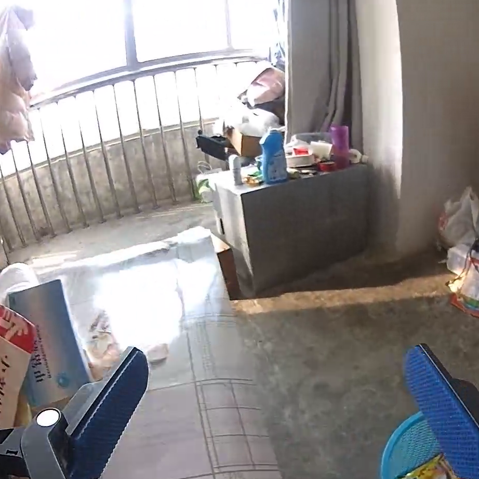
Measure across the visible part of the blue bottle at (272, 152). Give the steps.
Actual size ≈ 18.4 cm
Endpoints: (270, 130), (275, 183)
Size in pixels = sqrt((275 - 270)^2 + (183 - 130)^2) = 53 px
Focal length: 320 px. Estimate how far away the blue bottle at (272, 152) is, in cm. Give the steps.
Distance from the camera = focal length * actual size / size in pixels = 320 * 18.4 / 53 = 111.1 cm
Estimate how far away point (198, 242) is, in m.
0.548
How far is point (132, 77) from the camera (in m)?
1.778
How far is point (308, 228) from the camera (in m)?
1.226
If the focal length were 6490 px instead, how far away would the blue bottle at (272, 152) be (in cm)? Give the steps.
Distance from the camera = focal length * actual size / size in pixels = 6490 * 18.4 / 53 = 2253.1 cm
